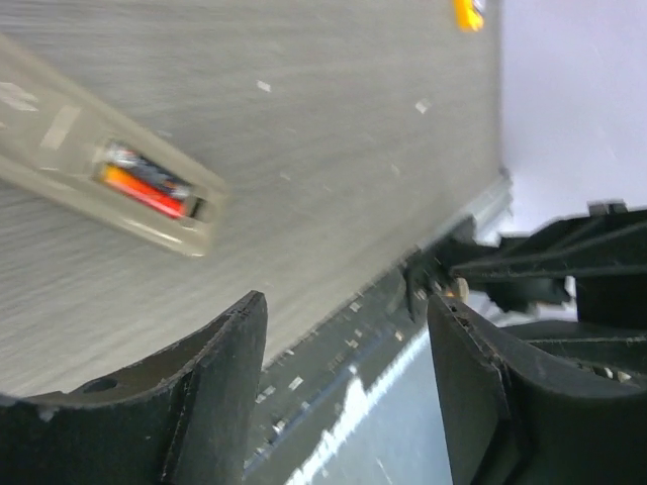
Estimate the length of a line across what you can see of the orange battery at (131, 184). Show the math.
Real span ≈ 4.1 cm
Endpoints: (102, 170), (182, 211)
Span in the image = √((182 - 102)² + (211 - 170)²) = 90 px
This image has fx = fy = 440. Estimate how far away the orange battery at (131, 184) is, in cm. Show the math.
Distance = focal length · real span / span in the image = 440 · 4.1 / 90 = 20.0 cm
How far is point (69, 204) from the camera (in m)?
0.185
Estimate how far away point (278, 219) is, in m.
0.312
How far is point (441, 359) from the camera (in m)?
0.127
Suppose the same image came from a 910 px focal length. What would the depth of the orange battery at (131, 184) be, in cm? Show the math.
Distance = focal length · real span / span in the image = 910 · 4.1 / 90 = 41.5 cm
